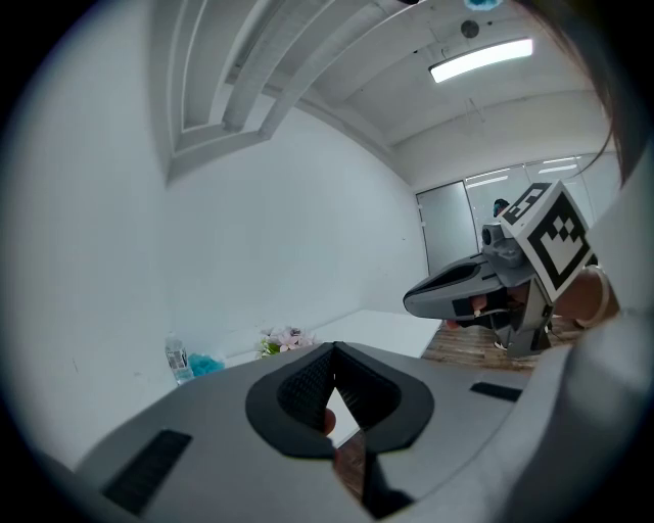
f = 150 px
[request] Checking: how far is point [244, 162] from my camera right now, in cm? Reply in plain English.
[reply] The camera is separated from point [244, 162] by 69.0 centimetres.
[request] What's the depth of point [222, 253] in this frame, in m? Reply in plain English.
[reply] The distance between the lens and point [222, 253] is 0.611 metres.
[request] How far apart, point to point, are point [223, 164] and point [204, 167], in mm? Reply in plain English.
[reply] The Euclidean distance from point [223, 164] to point [204, 167] measures 94 millimetres.
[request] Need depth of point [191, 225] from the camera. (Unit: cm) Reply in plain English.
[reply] In camera coordinates, point [191, 225] has a depth of 52.7 centimetres.
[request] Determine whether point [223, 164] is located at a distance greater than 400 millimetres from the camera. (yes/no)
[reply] Yes.
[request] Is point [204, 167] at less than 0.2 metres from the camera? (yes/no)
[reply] No.
